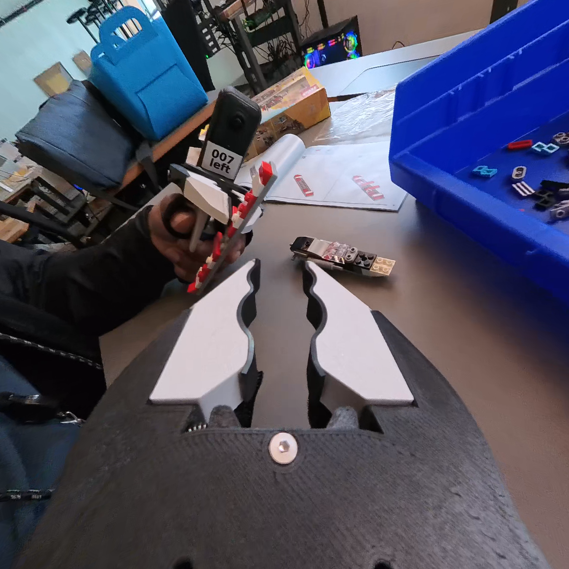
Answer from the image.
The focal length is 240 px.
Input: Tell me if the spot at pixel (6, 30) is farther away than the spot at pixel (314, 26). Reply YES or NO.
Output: YES
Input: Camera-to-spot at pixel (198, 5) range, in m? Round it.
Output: Seen from the camera, the spot at pixel (198, 5) lies at a depth of 1.8 meters.
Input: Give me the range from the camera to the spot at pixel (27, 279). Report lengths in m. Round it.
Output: Looking through the camera, the spot at pixel (27, 279) is about 0.3 meters away.
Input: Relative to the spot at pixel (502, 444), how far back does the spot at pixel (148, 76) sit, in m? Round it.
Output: Taking the spot at pixel (502, 444) as the reference, the spot at pixel (148, 76) is farther away by 0.7 meters.
